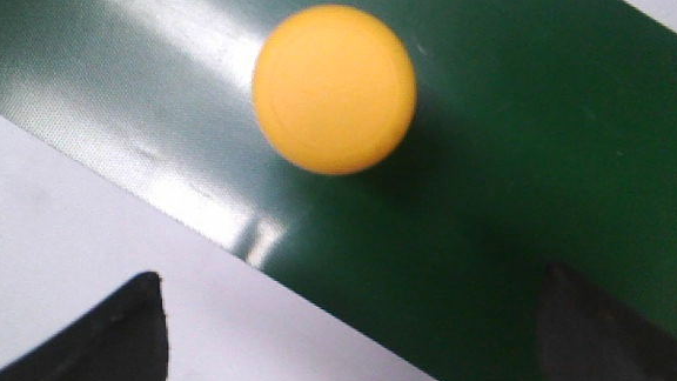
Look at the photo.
the yellow button less than 0.03 m from the end effector fingertips
(Y/N) Answer: N
